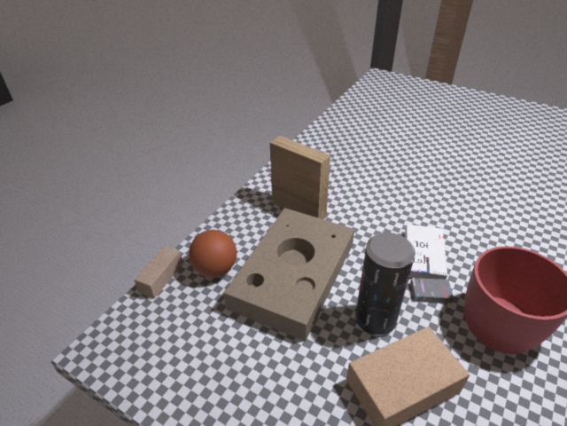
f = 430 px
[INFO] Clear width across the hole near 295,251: 5.3 cm
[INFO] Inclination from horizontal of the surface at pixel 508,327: 88°
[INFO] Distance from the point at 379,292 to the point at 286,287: 12.6 cm
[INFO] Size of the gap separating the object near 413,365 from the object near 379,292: 2.8 cm
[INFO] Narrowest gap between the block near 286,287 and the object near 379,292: 4.3 cm
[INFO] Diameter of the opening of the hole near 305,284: 2.6 cm
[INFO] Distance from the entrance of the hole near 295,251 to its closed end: 2.5 cm
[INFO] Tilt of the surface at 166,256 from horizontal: 0°
